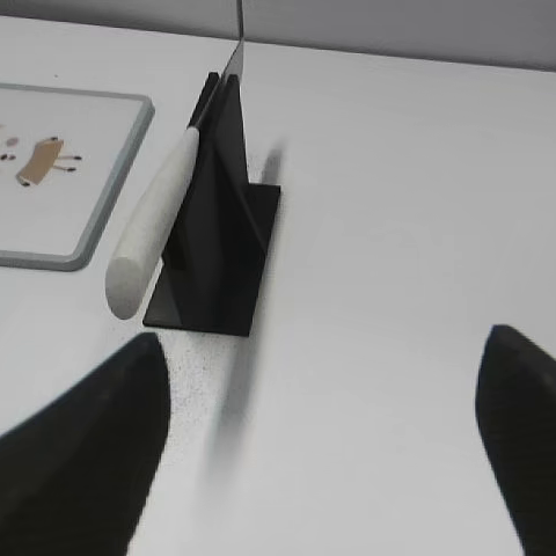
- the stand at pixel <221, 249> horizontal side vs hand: left
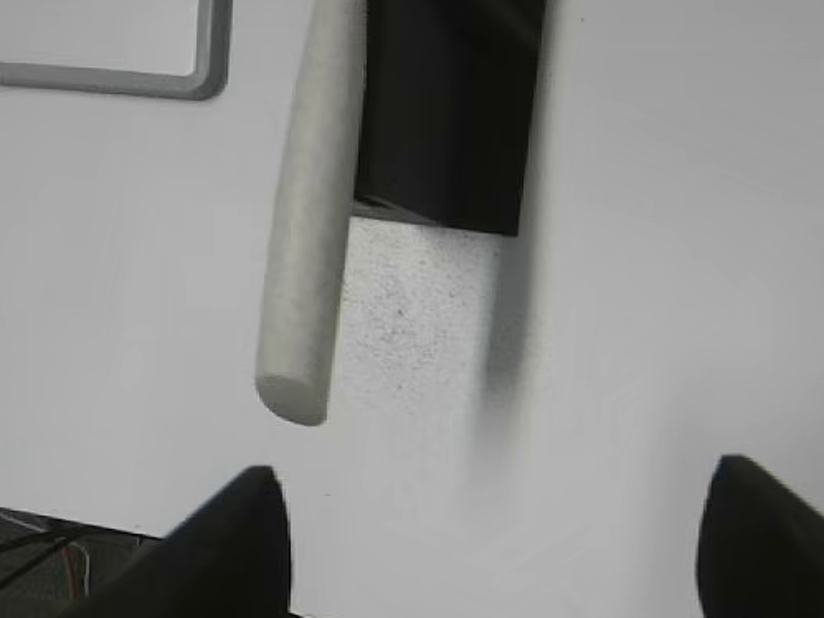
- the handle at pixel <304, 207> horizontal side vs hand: left
